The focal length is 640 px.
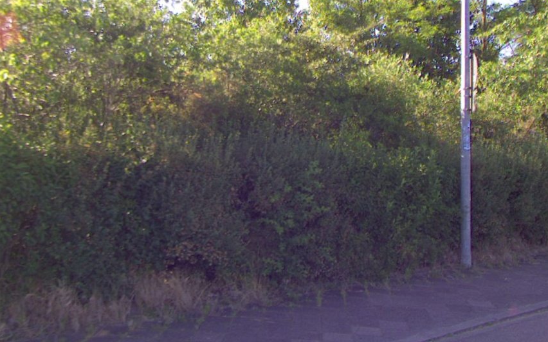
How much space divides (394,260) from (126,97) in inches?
168

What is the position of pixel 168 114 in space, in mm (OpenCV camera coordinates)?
(-1368, -709, 8281)

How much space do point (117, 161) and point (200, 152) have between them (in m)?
1.01

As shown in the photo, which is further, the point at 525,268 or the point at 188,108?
the point at 525,268

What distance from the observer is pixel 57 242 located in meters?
6.07

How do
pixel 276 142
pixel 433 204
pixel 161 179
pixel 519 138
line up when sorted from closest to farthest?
pixel 161 179 → pixel 276 142 → pixel 433 204 → pixel 519 138

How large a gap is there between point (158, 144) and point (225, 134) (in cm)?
155

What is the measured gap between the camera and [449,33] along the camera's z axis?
28768mm

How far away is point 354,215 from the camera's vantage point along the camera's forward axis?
337 inches

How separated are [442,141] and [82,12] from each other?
21.2 ft

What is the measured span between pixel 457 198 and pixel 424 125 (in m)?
1.95

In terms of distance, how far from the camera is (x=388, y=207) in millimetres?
8975

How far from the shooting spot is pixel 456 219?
10.5 metres

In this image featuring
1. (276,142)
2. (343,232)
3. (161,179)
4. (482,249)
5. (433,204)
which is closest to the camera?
(161,179)

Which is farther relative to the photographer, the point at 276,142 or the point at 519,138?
the point at 519,138

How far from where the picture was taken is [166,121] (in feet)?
26.8

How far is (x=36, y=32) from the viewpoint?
22.2ft

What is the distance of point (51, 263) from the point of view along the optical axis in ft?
20.0

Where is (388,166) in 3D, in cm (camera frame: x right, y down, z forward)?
(160, -5, 892)

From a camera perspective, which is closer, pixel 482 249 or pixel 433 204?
pixel 433 204

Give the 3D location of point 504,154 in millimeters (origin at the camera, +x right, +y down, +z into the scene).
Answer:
(4228, -292, 11832)

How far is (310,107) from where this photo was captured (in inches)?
388

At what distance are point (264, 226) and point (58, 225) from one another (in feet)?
8.39
